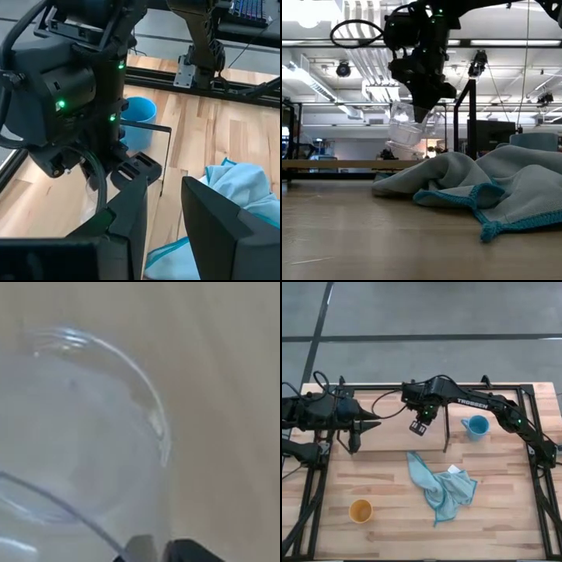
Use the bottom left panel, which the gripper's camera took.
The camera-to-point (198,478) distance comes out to 7.3 inches.
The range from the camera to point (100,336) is 7.2 inches.
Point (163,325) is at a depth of 7.2 inches.
